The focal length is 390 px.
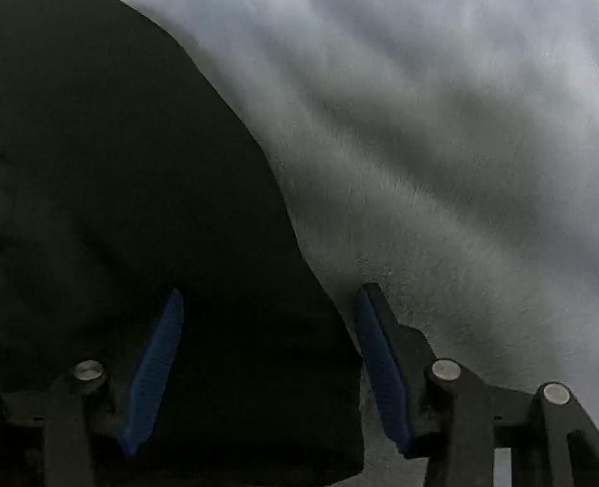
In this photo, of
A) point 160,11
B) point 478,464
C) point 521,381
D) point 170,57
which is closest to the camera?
point 478,464

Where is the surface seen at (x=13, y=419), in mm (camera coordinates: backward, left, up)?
(-60, 59, -40)

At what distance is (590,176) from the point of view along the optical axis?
115 millimetres

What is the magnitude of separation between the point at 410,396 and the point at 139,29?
0.16m

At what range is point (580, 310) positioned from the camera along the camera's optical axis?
0.11m

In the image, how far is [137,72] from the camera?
0.13 meters

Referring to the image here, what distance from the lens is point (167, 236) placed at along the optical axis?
0.12 metres

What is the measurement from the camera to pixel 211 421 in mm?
112

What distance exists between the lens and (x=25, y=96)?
117 millimetres

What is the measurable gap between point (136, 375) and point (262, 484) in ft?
0.22

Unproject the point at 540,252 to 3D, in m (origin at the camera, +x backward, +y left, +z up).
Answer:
(-0.119, -0.085, -0.005)

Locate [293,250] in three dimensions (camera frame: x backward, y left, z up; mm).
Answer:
(-129, 2, -2)

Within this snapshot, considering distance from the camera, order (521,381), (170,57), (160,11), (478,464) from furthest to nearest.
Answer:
1. (160,11)
2. (170,57)
3. (521,381)
4. (478,464)

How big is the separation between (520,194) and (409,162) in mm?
43

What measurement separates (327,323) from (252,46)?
0.11 meters

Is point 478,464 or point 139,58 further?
point 139,58

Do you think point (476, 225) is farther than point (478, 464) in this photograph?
Yes

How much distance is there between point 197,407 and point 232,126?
0.319ft

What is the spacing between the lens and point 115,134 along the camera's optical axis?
122mm

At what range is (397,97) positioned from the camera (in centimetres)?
13.4

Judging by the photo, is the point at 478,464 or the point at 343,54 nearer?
the point at 478,464

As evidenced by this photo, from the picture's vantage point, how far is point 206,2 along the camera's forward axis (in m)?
0.15
